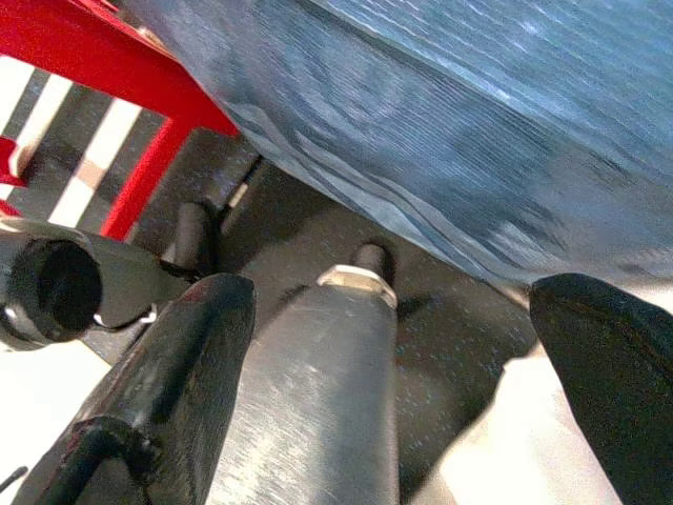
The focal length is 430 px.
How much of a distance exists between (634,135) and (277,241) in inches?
22.22

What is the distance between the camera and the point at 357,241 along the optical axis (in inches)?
24.22

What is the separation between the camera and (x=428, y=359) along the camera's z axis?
610 millimetres

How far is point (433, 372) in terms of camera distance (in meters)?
0.609

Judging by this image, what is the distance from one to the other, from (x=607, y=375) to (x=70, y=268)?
0.380m

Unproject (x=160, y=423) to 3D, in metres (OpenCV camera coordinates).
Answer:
(-0.023, 0.023, 0.055)

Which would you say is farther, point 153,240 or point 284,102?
point 153,240

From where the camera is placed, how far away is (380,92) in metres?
0.156

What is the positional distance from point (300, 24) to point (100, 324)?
375 mm

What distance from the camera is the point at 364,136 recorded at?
7.58 inches

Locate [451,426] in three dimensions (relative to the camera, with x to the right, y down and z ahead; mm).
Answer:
(164, 256, 607)

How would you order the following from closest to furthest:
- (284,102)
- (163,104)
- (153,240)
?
1. (284,102)
2. (163,104)
3. (153,240)

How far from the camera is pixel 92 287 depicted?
36.5 cm

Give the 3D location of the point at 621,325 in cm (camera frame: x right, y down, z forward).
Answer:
(4.8, 1.3, 7.2)

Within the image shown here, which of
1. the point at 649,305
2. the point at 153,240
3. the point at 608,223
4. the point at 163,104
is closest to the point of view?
the point at 649,305

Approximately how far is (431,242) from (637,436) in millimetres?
239

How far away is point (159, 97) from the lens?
500mm

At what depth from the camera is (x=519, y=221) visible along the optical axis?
18.1 centimetres

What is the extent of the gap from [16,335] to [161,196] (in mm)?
414

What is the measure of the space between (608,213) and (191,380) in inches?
5.62

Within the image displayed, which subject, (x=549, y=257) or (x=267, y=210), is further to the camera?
(x=267, y=210)

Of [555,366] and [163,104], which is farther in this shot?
[163,104]

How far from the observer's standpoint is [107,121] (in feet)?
2.319
